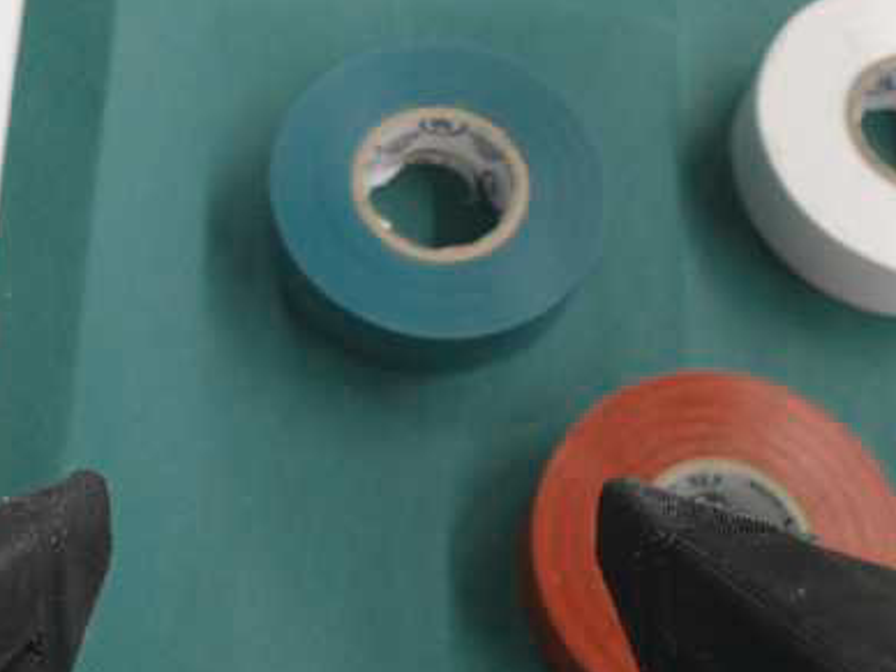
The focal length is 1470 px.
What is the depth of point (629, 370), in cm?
30.9
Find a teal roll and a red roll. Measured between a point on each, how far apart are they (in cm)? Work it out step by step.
Teal roll: pixel (449, 107), depth ≈ 30.8 cm
Red roll: pixel (737, 442), depth ≈ 28.5 cm
Difference across the image ≈ 8.9 cm
Depth difference = 30.8 - 28.5 = 2.3 cm
Distance = √(difference across the image² + depth difference²) = √(8.9² + 2.3²) = 9.2 cm
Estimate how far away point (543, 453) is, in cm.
30.0
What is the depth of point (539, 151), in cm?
30.6
